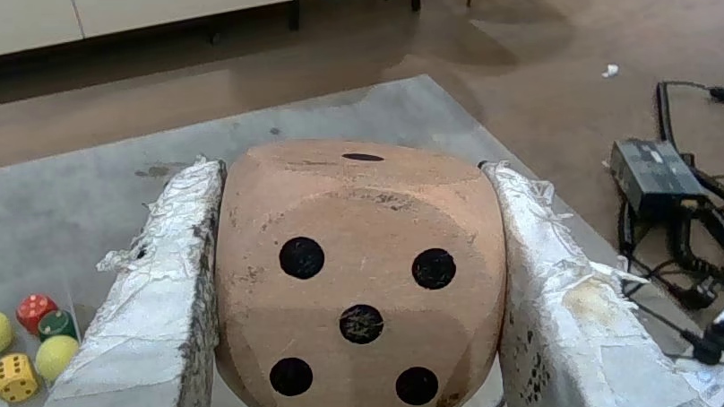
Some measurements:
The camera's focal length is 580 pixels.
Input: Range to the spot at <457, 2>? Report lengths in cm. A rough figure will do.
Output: 190cm.
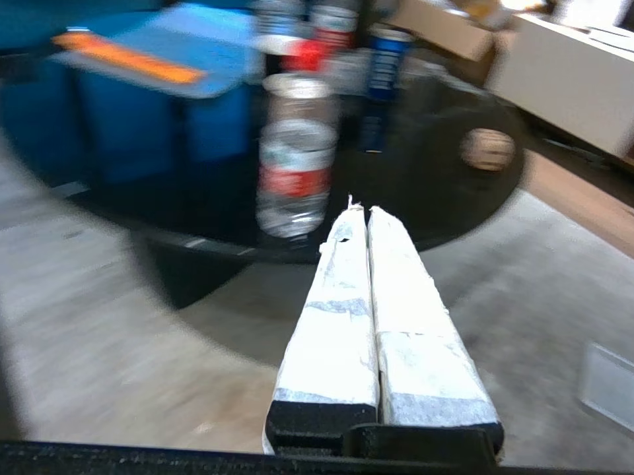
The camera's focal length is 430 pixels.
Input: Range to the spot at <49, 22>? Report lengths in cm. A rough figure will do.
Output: 164cm.
